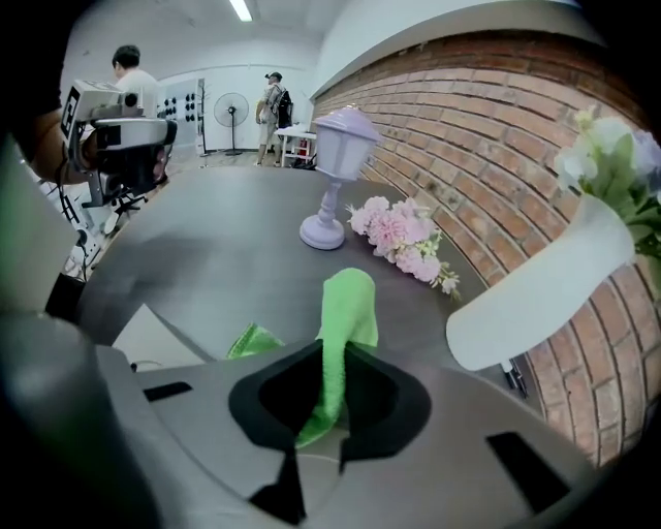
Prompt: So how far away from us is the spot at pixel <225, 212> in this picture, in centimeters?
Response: Looks like 24.9cm.

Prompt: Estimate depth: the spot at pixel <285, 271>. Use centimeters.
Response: It's about 19.7cm away.

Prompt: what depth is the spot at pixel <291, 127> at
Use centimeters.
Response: That's 160.5cm.

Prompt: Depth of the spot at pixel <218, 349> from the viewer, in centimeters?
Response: Roughly 11.7cm.

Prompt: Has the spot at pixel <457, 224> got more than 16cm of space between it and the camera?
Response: yes

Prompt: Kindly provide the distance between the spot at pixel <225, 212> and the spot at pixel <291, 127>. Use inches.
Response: It comes to 86.5in.

